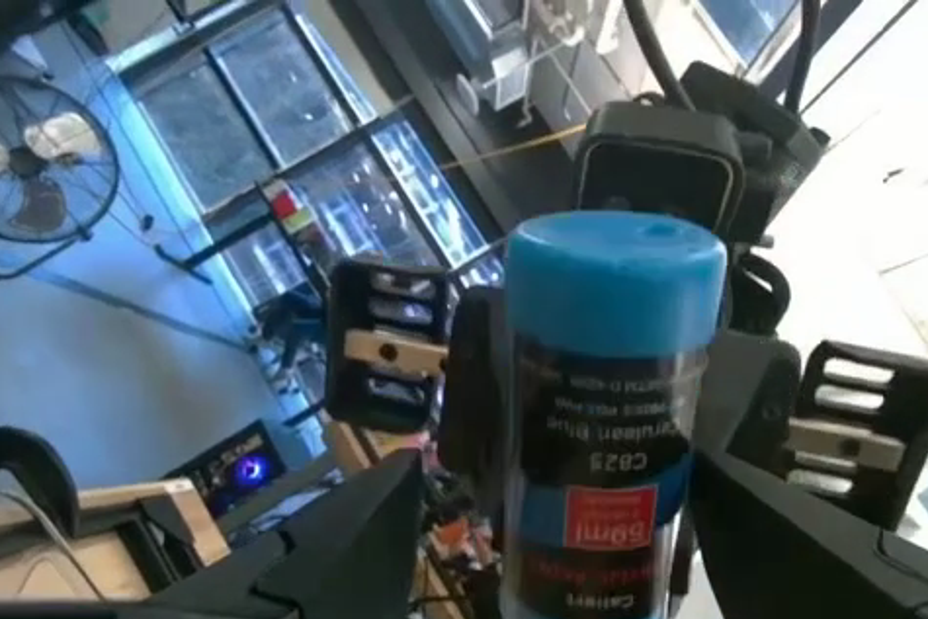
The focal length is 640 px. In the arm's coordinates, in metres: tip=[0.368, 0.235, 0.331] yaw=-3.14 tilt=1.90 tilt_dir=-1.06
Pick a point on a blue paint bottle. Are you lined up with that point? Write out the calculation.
Blue paint bottle: pixel (614, 280)
Going straight down, the gripper lands at: (506, 512)
Gap right in the picture ≈ -0.016 m, after correcting for the viewing angle (in raw pixels, the point is right of the landing spot)
Gap up in the picture ≈ -0.034 m, after correcting for the viewing angle (in raw pixels, the point is above the landing spot)
Picture right, in the arm's axes = (cos(yaw), sin(yaw)) = (cos(-3.14), sin(-3.14)) = (-1.000, -0.002)
Picture up, in the arm's axes = (-sin(yaw), cos(yaw)) = (0.002, -1.000)
Move = gap right × picture right + gap up × picture up = -0.016 × (-1.000, -0.002) + (-0.034) × (0.002, -1.000) = (0.016, 0.034) m
Target = tip + move = (0.368, 0.235) + (0.016, 0.034) = (0.384, 0.269) m
Distance to move = √(0.016² + 0.034²) = 0.038 m
Lined up (within 0.02 m)? 0.038 ≥ 0.02, so no
